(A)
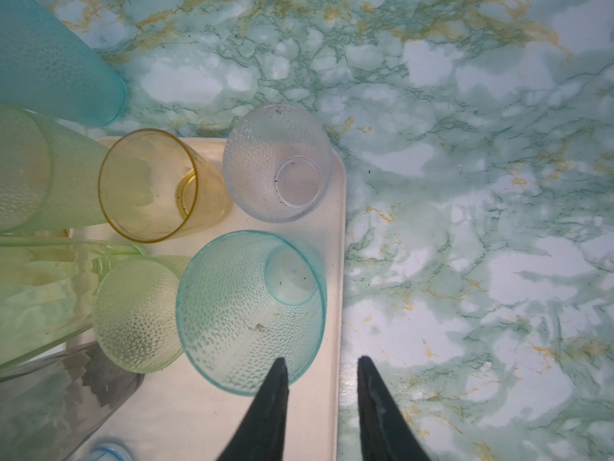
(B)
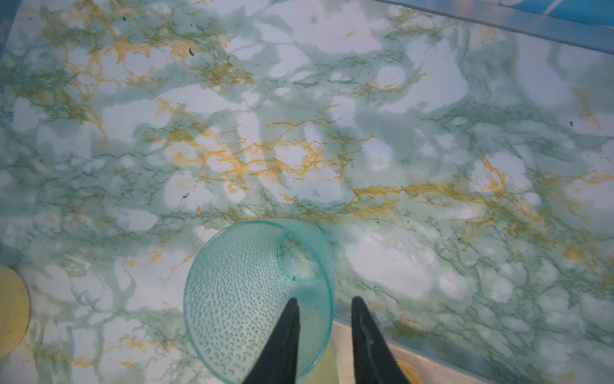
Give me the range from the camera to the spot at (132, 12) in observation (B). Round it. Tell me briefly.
The spot at (132, 12) in observation (B) sits about 10 inches away.
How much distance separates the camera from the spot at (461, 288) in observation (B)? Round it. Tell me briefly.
The spot at (461, 288) in observation (B) sits about 8 inches away.
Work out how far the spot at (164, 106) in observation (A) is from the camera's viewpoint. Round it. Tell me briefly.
Roughly 11 inches.
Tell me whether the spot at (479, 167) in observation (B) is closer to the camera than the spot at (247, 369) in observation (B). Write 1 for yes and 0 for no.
0
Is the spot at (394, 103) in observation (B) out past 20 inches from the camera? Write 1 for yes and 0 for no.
0
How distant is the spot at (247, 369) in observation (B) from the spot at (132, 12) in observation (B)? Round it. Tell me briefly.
That's roughly 15 inches.
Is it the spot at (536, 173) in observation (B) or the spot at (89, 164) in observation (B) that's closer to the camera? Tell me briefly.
The nearer one is the spot at (536, 173) in observation (B).
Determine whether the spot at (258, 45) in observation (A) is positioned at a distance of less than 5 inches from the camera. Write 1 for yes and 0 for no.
0
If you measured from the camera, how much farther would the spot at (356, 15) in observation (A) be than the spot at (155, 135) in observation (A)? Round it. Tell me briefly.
2 inches farther.
